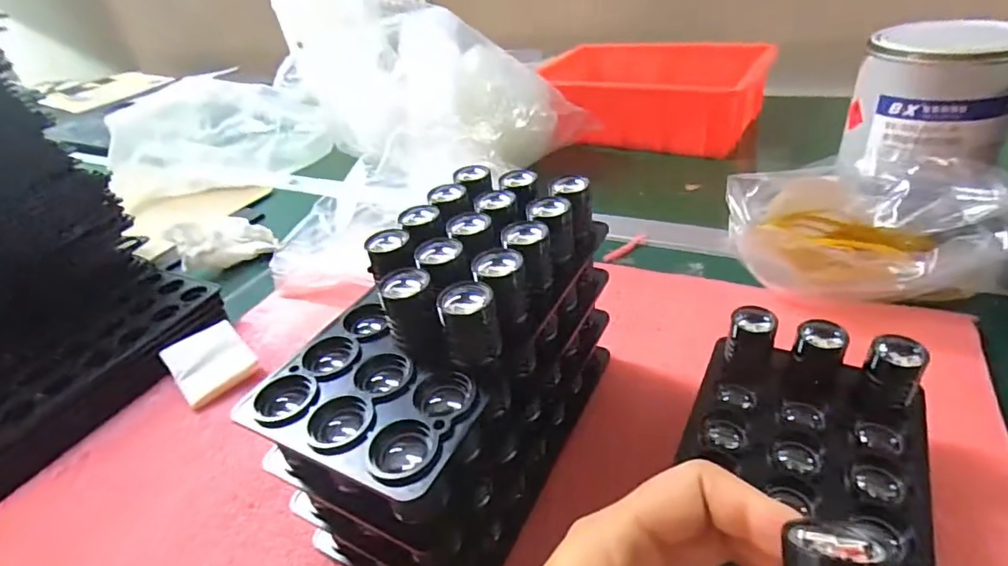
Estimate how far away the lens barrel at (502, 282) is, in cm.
23.6
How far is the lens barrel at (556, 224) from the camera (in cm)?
26.8
